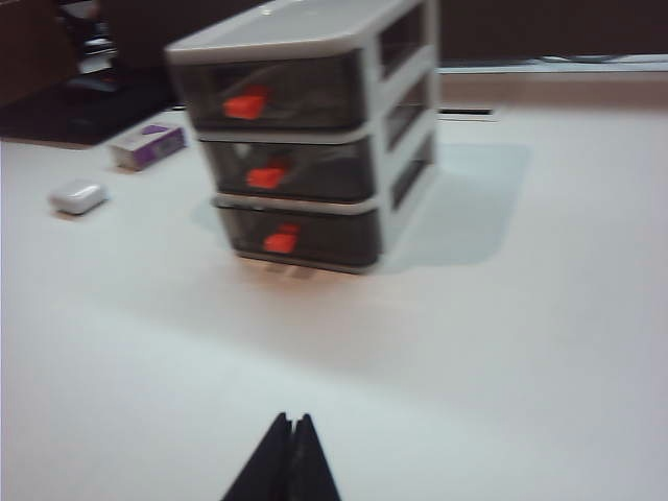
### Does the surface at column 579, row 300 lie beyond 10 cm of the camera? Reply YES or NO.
YES

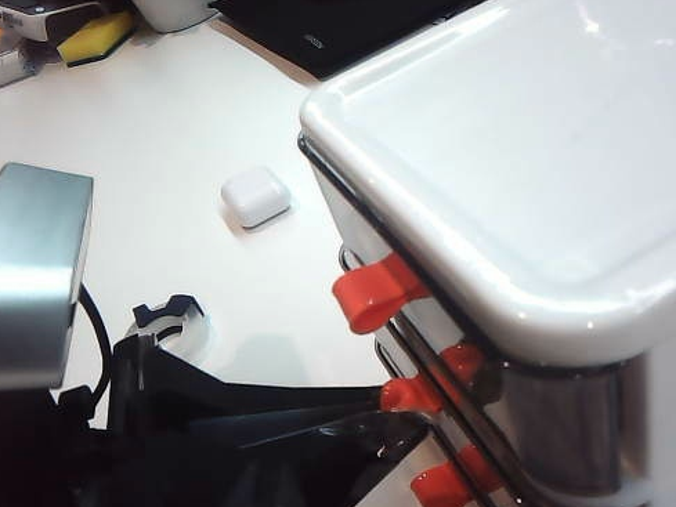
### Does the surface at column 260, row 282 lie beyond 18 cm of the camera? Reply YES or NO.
YES

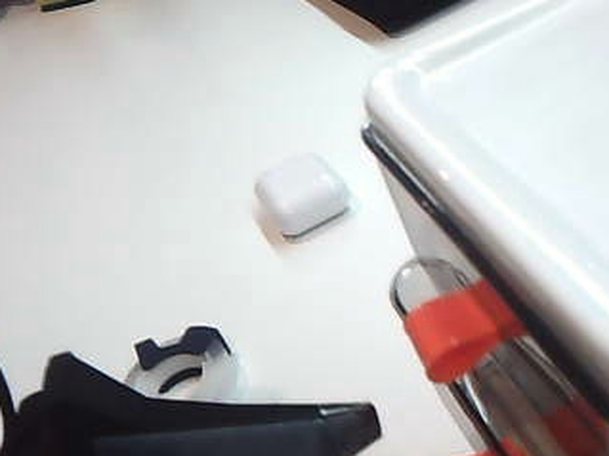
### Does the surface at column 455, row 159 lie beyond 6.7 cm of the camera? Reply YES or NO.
YES

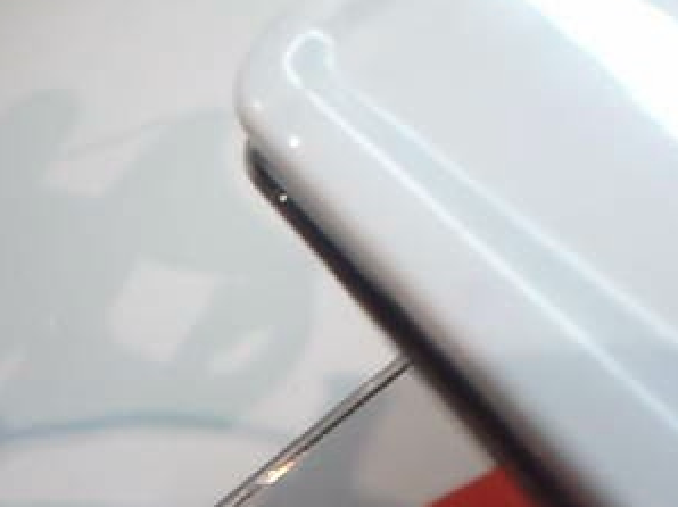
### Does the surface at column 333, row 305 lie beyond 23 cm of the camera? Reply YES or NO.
YES

